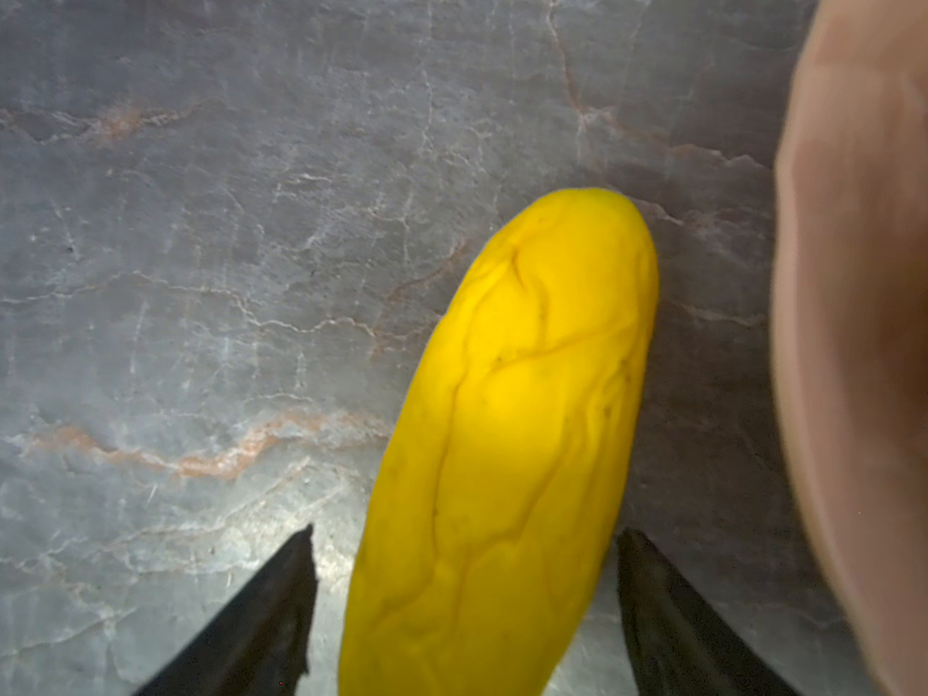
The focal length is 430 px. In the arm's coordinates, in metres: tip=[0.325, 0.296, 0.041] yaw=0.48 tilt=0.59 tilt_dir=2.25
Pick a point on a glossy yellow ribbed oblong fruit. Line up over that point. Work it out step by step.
Glossy yellow ribbed oblong fruit: pixel (504, 470)
Going straight down, the gripper lands at: (459, 556)
Offset right in the picture ≈ 0.011 m
Offset up in the picture ≈ 0.021 m
Picture right, in the arm's axes = (cos(yaw), sin(yaw)) = (cos(0.48), sin(0.48)) = (0.887, 0.462)
Picture up, in the arm's axes = (-sin(yaw), cos(yaw)) = (-0.462, 0.887)
Move = offset right × picture right + offset up × picture up = 0.011 × (0.887, 0.462) + 0.021 × (-0.462, 0.887) = (0.000, 0.024) m
Target = tip + move = (0.325, 0.296) + (0.000, 0.024) = (0.325, 0.320) m
Length of the move = √(0.000² + 0.024²) = 0.024 m
Lined up before moving (within 0.02 m)? 0.024 ≥ 0.02, so no
